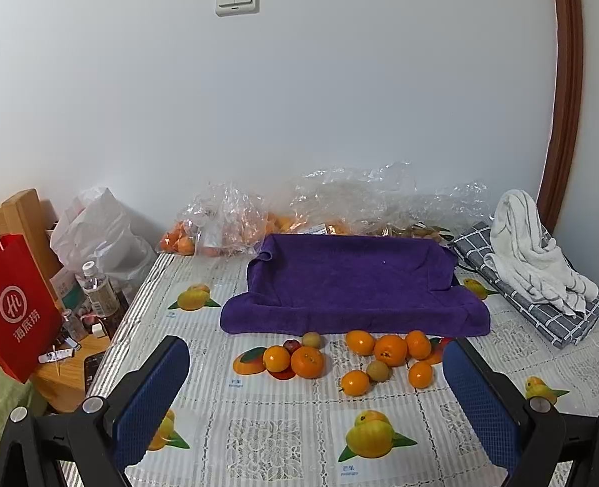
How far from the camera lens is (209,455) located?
25.7 cm

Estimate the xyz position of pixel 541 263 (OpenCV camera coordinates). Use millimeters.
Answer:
(420, 32, 414)

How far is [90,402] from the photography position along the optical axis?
64 millimetres

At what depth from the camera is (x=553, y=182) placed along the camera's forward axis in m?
0.596

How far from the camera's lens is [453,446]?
0.250 m

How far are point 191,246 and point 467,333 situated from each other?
51.6cm

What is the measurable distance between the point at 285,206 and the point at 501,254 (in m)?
0.439

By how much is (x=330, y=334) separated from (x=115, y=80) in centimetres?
69.6

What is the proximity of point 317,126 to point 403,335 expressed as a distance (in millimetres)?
438

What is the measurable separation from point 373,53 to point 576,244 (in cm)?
67.6

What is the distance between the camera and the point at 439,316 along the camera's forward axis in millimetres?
398

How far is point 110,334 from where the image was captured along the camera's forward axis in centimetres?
55.4

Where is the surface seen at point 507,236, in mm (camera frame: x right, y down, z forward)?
(425, -17, 527)

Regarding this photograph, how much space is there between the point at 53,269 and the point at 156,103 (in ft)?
1.584

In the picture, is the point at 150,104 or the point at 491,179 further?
the point at 491,179

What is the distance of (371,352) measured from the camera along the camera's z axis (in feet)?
1.220

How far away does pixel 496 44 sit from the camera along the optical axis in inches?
18.93

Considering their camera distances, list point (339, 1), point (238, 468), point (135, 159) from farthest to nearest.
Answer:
point (135, 159), point (339, 1), point (238, 468)

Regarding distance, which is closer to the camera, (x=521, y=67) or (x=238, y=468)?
(x=238, y=468)

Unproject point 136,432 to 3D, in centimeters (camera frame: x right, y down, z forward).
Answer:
(-4.7, 5.3, 6.6)

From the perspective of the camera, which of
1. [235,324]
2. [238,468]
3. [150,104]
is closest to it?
[238,468]

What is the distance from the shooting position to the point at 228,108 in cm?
58.9
